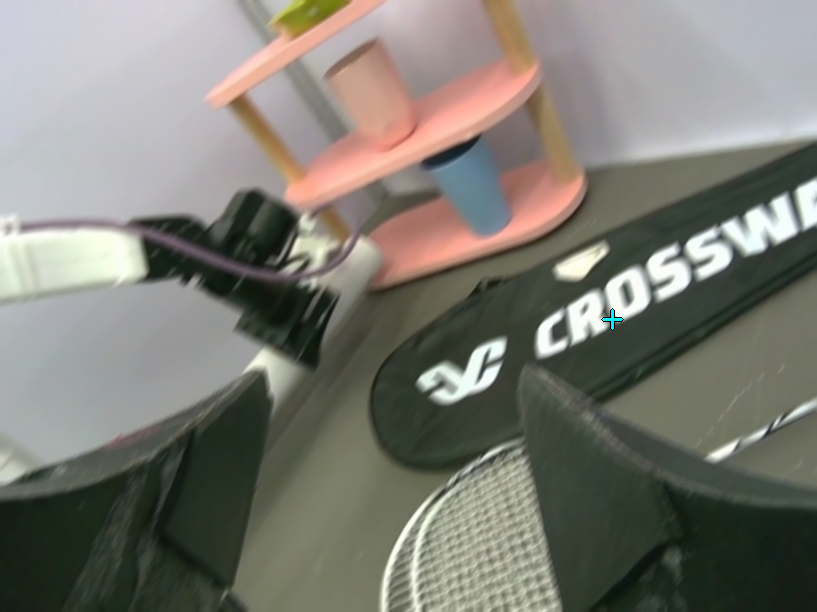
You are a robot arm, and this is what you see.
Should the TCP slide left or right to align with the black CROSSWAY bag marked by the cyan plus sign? Right
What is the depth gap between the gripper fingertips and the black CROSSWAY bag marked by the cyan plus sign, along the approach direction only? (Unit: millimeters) Approximately 241mm
